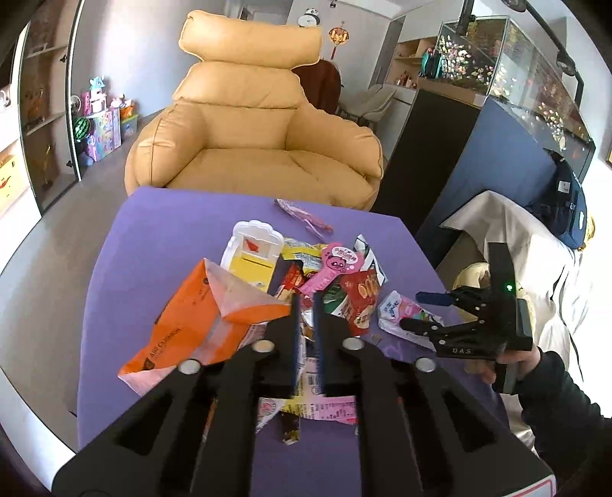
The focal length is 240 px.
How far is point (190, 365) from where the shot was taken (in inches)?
2.62

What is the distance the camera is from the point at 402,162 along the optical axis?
905 mm

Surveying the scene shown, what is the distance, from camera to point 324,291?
234 millimetres

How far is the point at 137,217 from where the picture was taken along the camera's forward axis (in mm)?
296

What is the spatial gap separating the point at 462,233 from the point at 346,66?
160.00 inches

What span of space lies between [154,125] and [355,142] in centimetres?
56.4

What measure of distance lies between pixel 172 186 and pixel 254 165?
23.5cm

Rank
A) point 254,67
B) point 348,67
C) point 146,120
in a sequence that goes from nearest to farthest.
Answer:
point 254,67 < point 146,120 < point 348,67

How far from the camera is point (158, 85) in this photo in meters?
1.809

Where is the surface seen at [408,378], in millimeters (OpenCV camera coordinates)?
(36, 46, 65)

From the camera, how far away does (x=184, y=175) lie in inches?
18.80

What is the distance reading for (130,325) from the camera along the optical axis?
0.608ft

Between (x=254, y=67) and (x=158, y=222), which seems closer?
(x=158, y=222)

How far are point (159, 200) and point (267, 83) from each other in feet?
2.543

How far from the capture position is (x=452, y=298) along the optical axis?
0.895ft

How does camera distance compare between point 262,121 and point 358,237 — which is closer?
point 358,237

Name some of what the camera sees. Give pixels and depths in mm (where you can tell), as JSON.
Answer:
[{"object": "purple table", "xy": [161, 214], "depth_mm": 314}, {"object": "orange snack bag", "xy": [191, 317]}, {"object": "tan armchair", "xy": [253, 126], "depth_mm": 807}]

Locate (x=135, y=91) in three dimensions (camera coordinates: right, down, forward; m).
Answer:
(-1.741, -1.581, 1.565)
